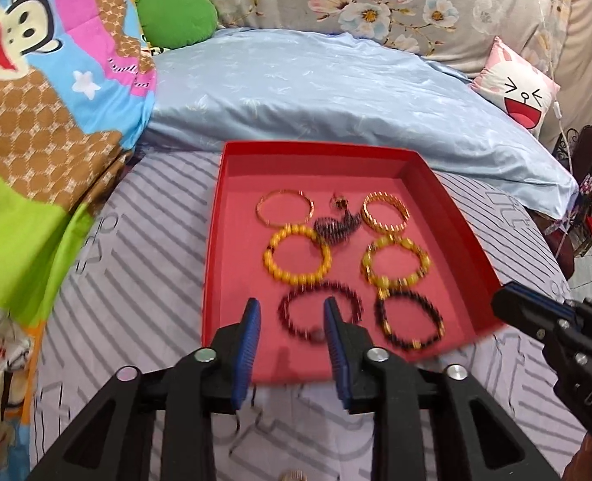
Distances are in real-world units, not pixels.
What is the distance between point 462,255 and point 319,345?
6.76 inches

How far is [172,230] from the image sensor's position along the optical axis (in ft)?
0.827

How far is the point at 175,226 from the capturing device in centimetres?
25.6

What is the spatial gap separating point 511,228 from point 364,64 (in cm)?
63.6

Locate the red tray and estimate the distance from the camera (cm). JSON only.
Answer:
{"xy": [456, 230], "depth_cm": 24.7}

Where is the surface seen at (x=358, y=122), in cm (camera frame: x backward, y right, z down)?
(-40.1, 10.5, -19.3)

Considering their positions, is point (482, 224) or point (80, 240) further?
point (482, 224)

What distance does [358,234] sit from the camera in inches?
10.73

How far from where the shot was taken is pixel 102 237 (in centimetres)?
23.4

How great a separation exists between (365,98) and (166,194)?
399 mm

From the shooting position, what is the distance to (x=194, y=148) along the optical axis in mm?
414

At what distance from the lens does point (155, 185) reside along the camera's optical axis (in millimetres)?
292

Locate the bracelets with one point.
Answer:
[297, 254]

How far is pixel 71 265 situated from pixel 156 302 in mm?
122

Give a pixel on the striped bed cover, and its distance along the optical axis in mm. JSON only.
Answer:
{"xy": [135, 283], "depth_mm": 208}

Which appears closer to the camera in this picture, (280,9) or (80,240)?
(80,240)

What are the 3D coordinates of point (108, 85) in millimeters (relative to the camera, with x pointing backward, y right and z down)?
(-317, -323, -266)

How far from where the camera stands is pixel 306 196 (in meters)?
0.296

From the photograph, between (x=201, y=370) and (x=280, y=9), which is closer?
(x=201, y=370)

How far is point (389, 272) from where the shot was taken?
0.244 meters
